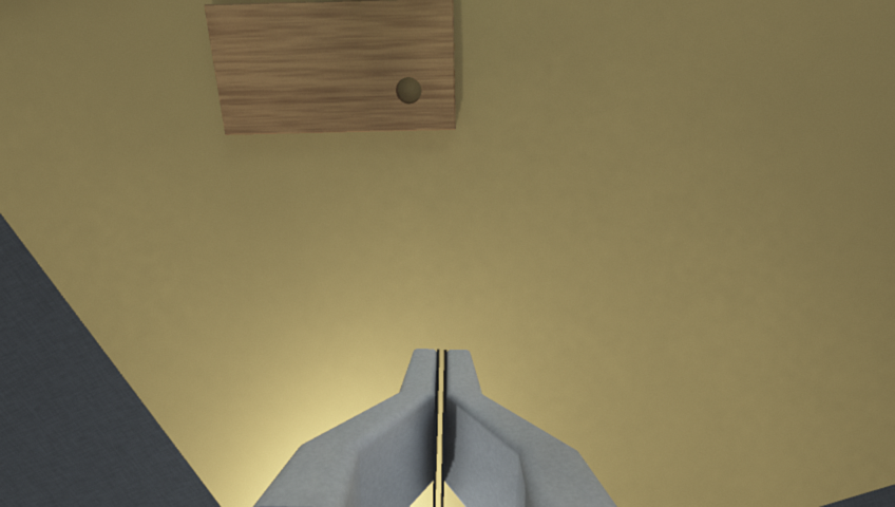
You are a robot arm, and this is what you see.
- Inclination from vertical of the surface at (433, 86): 90°
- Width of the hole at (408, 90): 1 cm
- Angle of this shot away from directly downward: 21°
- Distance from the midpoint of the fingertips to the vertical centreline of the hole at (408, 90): 6 cm
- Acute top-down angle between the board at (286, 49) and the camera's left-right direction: 1°
